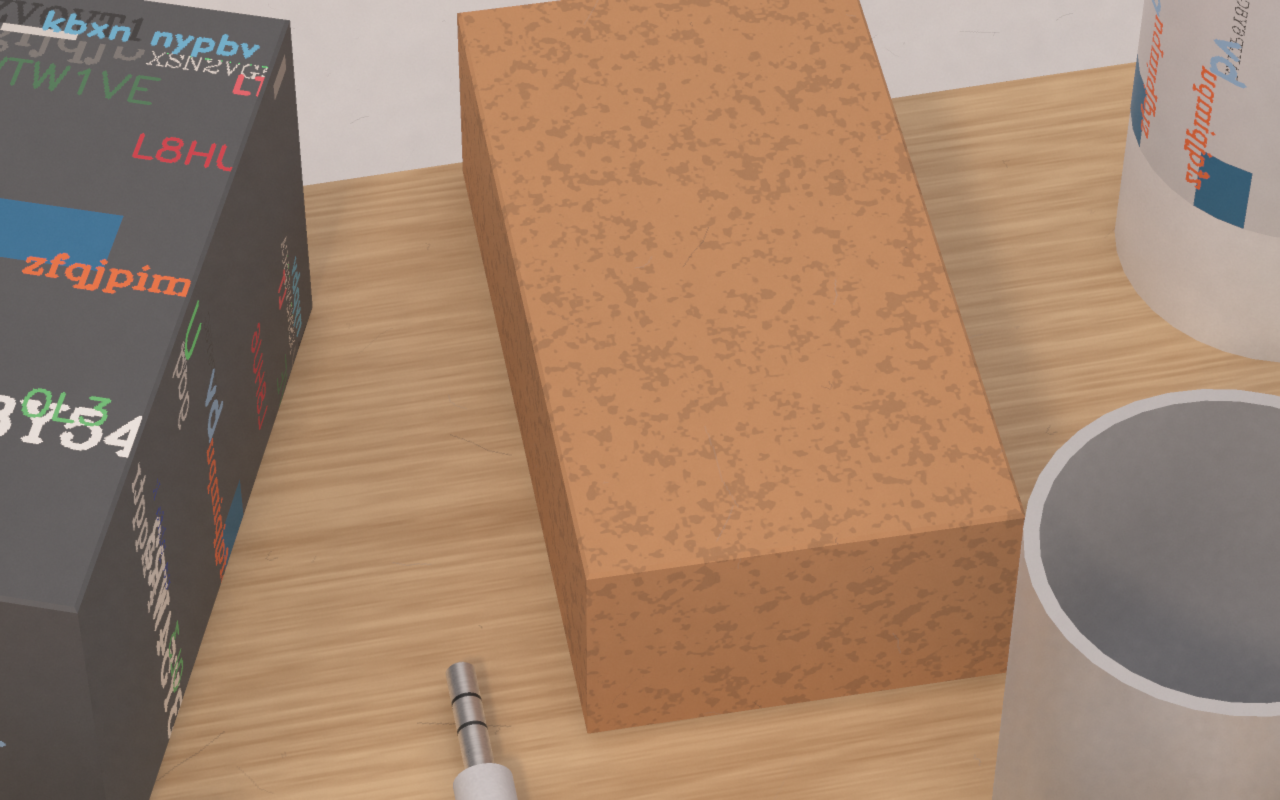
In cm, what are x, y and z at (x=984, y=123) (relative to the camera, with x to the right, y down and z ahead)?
(8.2, -6.6, 99.4)

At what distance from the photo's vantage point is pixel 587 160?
2.990 ft

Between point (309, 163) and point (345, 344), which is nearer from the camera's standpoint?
point (345, 344)

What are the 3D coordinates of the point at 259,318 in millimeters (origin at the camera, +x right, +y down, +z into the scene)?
(-82, -18, 898)

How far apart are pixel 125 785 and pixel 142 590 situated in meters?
0.04

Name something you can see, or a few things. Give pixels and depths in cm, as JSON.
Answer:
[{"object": "box", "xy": [732, 357], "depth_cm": 87.3}]

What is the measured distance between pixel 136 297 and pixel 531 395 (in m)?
0.10

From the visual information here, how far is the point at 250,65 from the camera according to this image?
2.872ft

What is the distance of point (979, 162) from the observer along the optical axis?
0.99 metres

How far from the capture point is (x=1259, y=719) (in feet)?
2.47

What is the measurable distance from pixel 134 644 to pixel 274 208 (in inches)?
4.55

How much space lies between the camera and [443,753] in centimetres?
87.0

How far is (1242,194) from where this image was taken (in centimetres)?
90.9

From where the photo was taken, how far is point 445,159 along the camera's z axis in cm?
200.9

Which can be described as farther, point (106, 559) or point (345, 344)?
point (345, 344)

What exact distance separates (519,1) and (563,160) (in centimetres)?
118.1

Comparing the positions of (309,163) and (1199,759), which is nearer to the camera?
(1199,759)

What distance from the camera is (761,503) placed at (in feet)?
2.78
